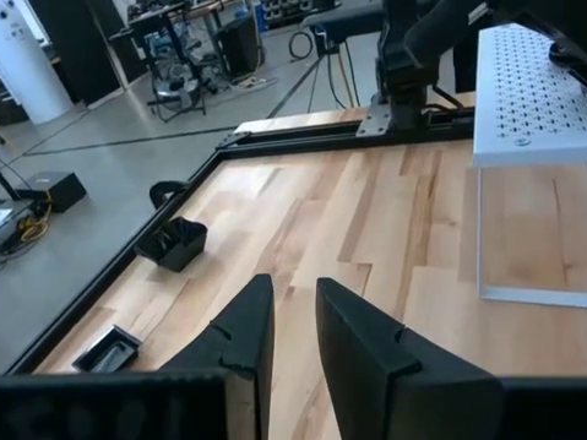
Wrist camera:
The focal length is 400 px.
Of pixel (x=434, y=319) and pixel (x=255, y=59), the lower depth value goes to pixel (x=434, y=319).
The range from the camera to pixel (x=326, y=179) is 0.63 m.
By my estimate, pixel (x=206, y=61) is 4.36 m from the camera.
